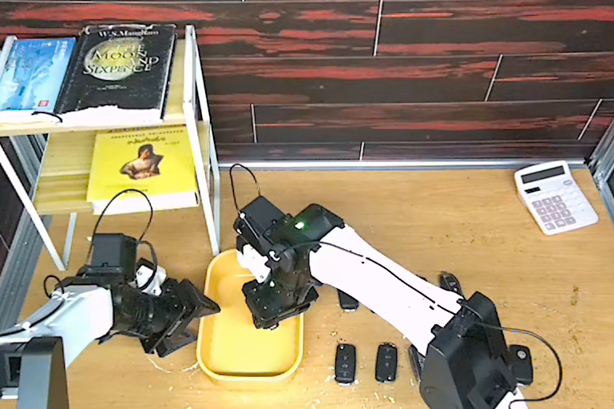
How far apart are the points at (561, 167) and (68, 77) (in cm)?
93.4
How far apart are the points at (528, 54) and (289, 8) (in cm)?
44.2
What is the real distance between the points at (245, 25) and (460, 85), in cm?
41.4
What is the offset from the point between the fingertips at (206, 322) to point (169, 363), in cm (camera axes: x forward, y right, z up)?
1.9, -6.3, -7.1
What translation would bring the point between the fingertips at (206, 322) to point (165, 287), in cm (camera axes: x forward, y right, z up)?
-7.0, -5.0, 6.3
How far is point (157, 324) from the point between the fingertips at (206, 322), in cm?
12.2
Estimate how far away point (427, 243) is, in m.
1.116
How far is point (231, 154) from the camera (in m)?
1.253
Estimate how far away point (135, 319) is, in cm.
79.6
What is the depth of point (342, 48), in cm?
102.8
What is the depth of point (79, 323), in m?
0.610
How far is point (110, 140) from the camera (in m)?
1.011
